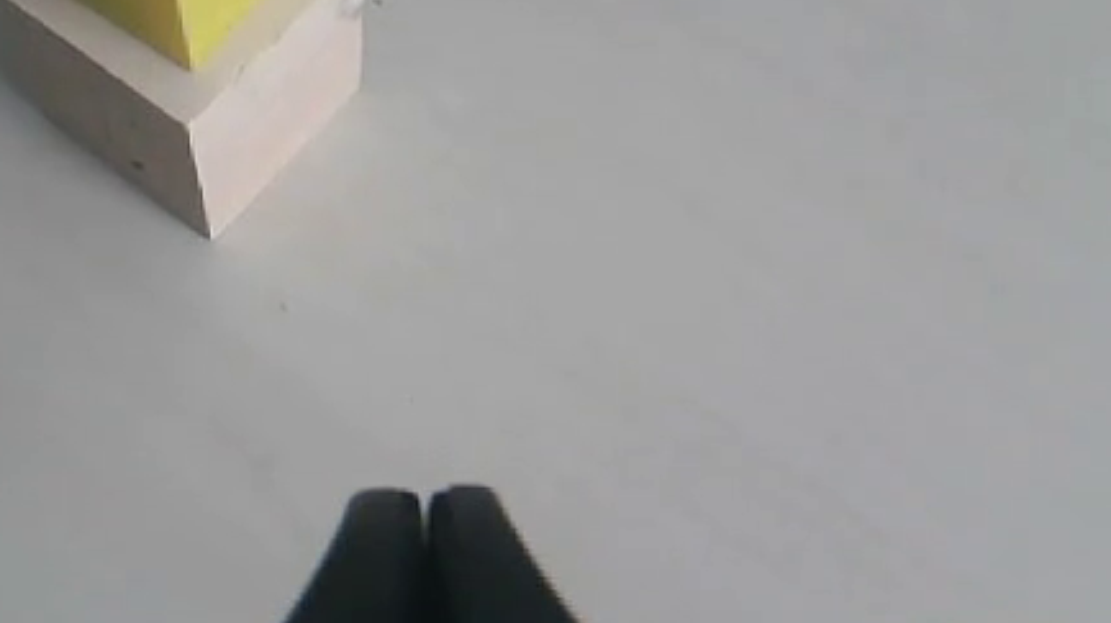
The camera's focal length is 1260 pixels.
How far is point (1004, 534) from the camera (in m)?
0.400
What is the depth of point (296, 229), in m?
0.431
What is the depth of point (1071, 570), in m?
0.397
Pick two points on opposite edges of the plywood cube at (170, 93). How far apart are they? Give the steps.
Physical size ≈ 10.8 cm
Edges: (39, 104), (356, 78)
Size in the image = √((356 - 39)² + (104 - 78)²) = 318 px
